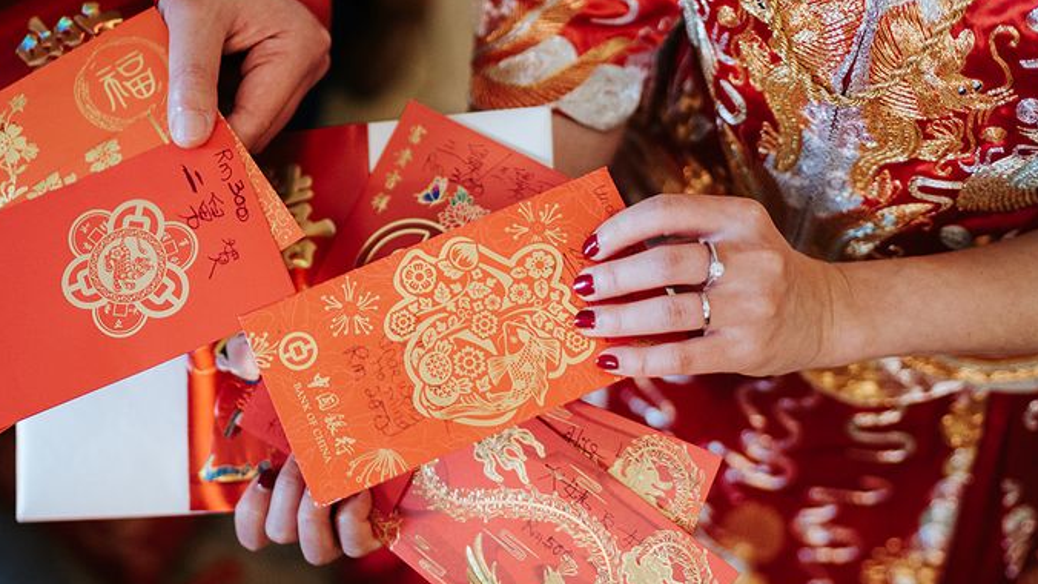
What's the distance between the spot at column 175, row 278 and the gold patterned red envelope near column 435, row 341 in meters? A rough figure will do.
0.11 m
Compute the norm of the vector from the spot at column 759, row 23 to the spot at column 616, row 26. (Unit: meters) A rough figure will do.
0.11 m
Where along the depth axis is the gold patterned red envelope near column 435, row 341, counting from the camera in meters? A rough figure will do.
0.54 m
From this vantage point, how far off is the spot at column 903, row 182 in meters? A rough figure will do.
0.54 m
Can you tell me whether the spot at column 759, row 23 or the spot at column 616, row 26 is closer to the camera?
the spot at column 759, row 23
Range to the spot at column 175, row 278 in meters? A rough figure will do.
0.54 m
